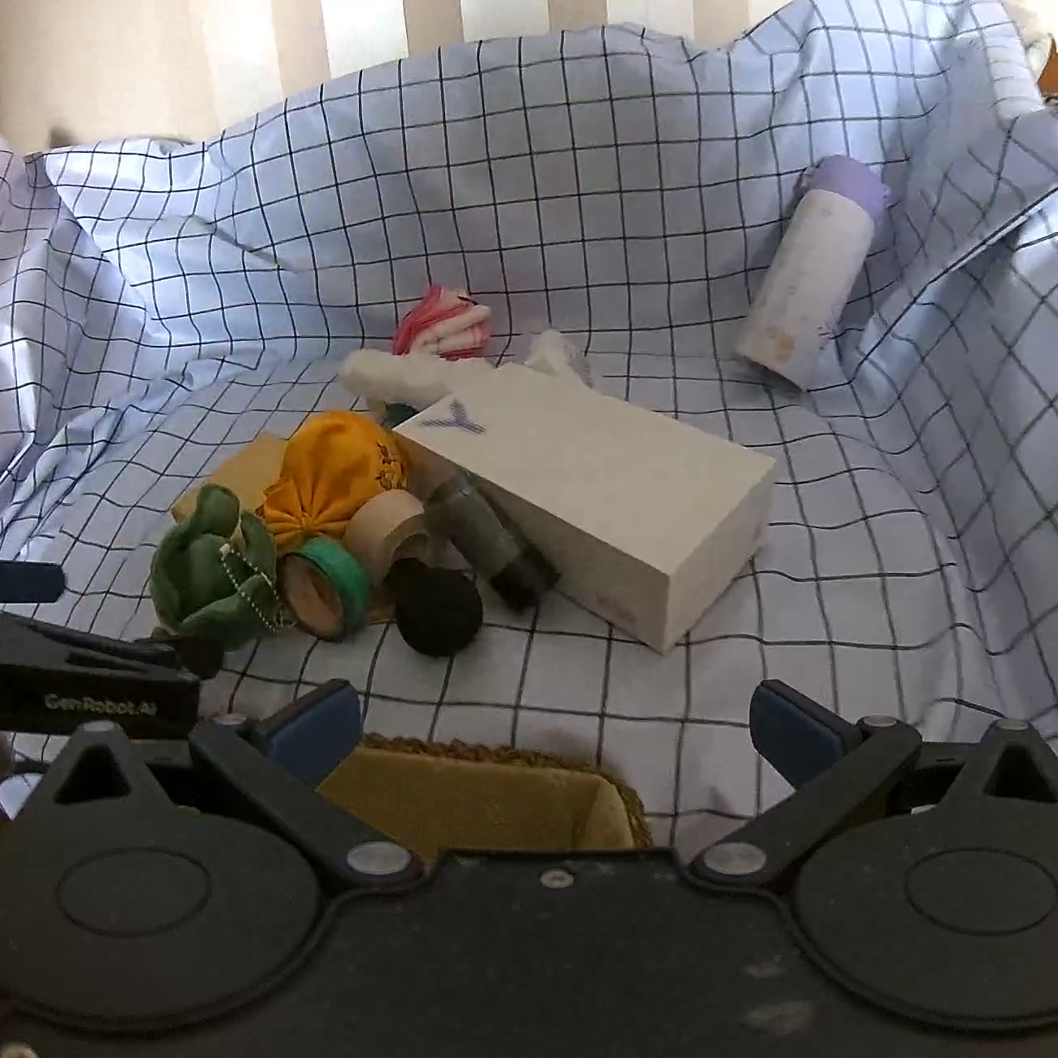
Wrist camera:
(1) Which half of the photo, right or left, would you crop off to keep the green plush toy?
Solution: Right
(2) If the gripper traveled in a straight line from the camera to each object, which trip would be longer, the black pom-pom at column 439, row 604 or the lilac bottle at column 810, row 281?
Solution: The lilac bottle
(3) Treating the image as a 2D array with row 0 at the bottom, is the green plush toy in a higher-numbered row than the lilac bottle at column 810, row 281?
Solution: No
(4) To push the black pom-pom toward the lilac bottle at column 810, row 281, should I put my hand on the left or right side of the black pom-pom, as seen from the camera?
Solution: Left
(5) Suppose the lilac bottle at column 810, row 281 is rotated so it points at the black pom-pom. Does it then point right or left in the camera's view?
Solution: Left
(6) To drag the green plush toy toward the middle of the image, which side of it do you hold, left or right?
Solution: Right
